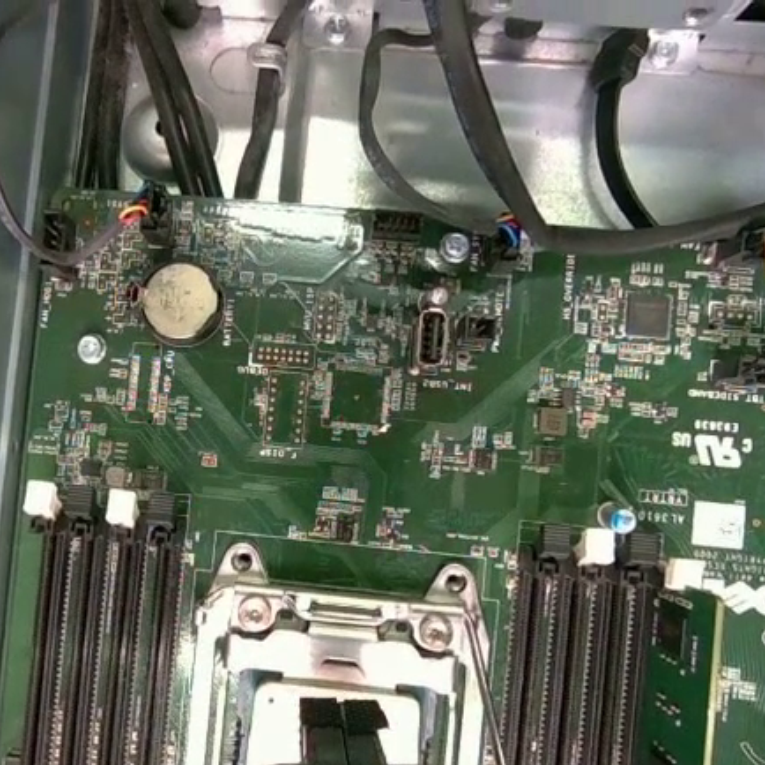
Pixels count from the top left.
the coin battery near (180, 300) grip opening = 2cm
